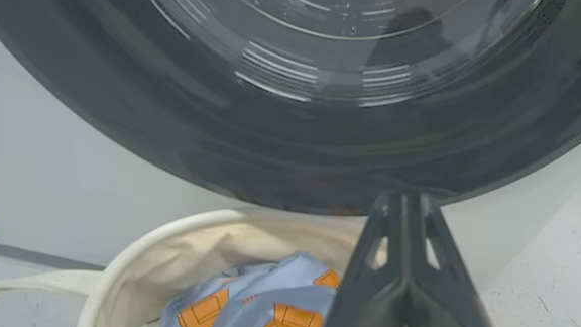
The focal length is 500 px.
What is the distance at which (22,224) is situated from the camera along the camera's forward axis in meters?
0.53

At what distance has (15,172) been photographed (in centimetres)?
48.0

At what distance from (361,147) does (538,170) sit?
14.7cm

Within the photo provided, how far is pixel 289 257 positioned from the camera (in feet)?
1.51

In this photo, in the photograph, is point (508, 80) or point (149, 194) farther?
point (149, 194)

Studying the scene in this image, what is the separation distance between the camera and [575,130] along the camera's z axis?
1.116ft

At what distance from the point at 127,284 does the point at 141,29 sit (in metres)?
0.19

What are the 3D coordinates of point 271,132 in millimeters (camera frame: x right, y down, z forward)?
(-13, -24, 397)

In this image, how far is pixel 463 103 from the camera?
369 millimetres

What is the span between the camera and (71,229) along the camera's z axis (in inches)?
20.77

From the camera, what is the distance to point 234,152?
40.2 cm

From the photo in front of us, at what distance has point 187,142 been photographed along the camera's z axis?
39.6cm

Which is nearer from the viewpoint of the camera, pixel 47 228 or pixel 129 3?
pixel 129 3

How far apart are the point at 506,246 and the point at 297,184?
9.54 inches

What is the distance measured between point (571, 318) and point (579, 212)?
28.5 cm

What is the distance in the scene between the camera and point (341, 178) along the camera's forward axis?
16.11 inches

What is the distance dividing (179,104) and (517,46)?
0.816 ft

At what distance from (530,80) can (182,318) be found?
0.33m

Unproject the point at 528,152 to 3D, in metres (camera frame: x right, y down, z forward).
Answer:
(0.185, -0.008, 0.364)

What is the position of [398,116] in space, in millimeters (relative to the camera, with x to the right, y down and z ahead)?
(85, -38, 389)
